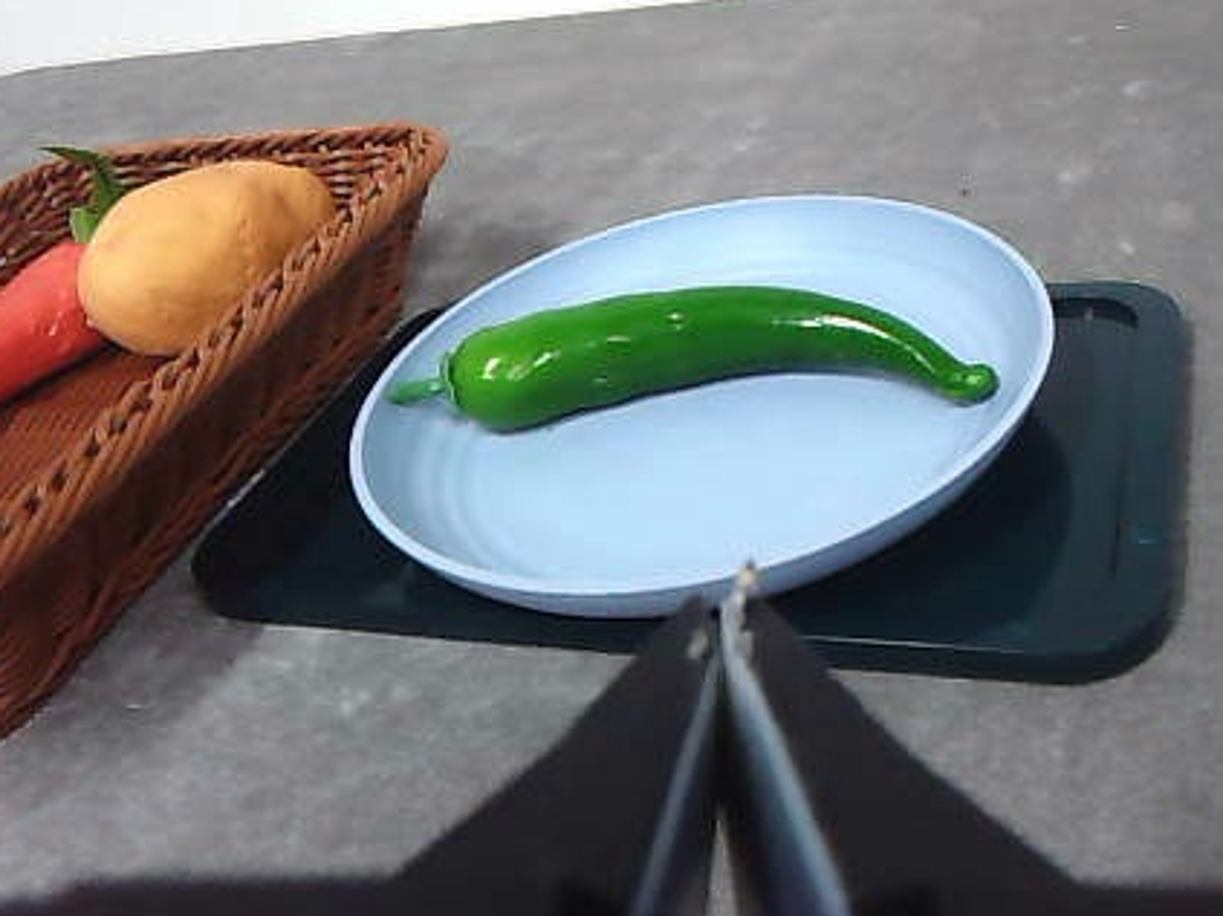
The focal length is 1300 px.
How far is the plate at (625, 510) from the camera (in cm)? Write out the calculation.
Actual size ~ 19.0 cm
Edge pixels: (350, 475), (1051, 338)
Apparent size = sqrt((1051 - 350)**2 + (475 - 338)**2) = 714 px
Depth = focal length * actual size / apparent size = 1300 * 19.0 / 714 = 34.6 cm
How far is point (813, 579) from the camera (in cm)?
32.1
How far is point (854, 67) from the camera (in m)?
0.64
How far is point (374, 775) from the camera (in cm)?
29.9
